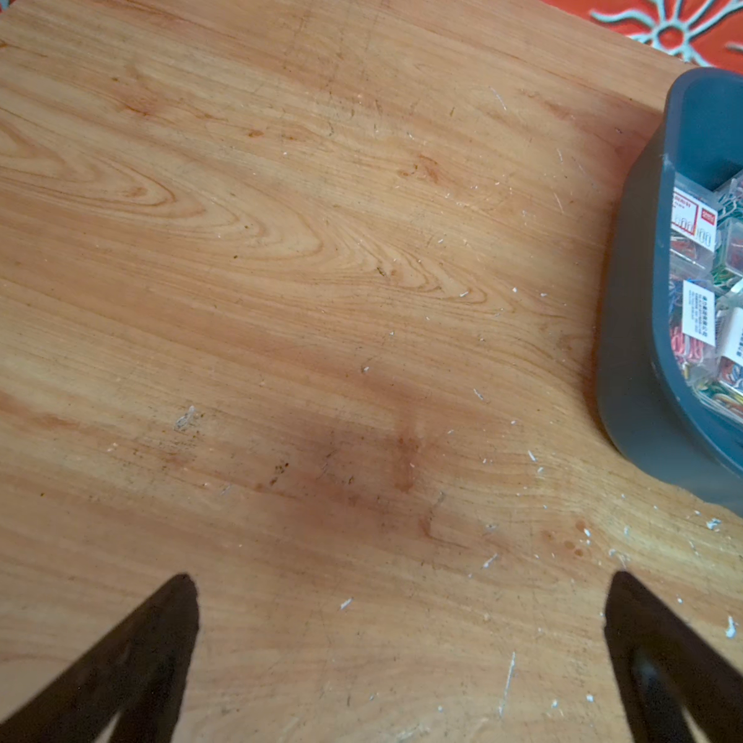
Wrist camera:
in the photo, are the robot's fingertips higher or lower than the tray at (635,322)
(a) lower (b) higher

a

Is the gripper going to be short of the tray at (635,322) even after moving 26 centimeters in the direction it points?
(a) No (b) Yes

a

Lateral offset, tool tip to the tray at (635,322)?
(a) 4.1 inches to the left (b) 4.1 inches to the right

b

